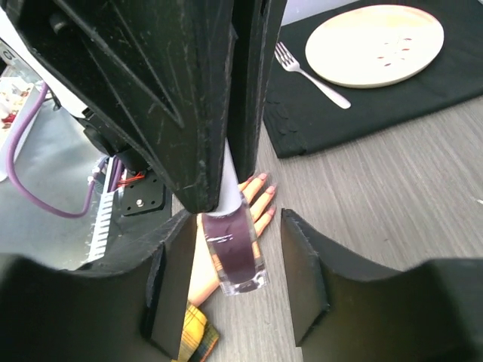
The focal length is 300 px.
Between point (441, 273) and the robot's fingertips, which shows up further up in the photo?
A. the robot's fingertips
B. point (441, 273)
A
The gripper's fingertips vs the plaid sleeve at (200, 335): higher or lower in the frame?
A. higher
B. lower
A
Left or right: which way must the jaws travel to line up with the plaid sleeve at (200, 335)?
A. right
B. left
B
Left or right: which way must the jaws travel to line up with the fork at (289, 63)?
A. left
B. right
B
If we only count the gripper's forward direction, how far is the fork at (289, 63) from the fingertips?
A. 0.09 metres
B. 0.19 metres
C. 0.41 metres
C
